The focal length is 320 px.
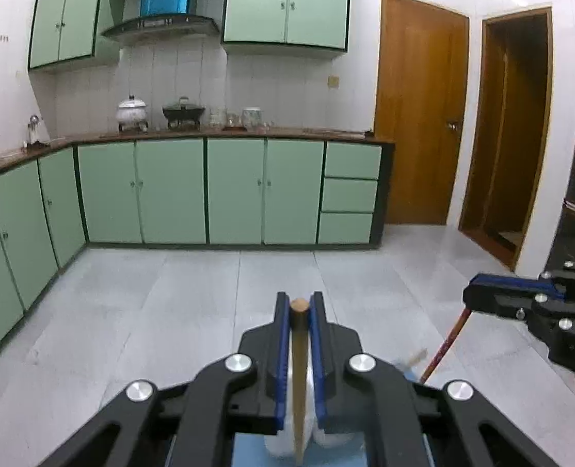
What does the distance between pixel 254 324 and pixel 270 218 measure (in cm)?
81.8

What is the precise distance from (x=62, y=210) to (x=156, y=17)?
136.0cm

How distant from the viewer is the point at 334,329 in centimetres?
9.9

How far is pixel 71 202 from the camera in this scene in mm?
1761

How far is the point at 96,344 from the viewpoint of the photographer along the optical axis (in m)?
1.184

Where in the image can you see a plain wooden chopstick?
(298,382)

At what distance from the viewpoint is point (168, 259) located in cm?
197.2

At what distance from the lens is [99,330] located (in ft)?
4.175

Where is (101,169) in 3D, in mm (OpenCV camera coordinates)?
(-1243, -417, 1824)

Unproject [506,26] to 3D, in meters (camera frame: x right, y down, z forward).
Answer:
(1.857, -1.764, 1.781)

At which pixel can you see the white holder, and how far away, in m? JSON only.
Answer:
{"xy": [282, 447], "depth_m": 0.380}

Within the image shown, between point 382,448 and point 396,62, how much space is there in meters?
2.747

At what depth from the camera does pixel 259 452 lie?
392mm

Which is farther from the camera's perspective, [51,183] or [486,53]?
[486,53]

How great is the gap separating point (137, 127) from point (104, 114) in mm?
534

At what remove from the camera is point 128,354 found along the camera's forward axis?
1.170 metres

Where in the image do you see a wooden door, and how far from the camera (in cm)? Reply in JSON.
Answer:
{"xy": [421, 114], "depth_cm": 241.5}

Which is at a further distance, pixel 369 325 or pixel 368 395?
pixel 369 325

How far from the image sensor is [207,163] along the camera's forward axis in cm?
189.1
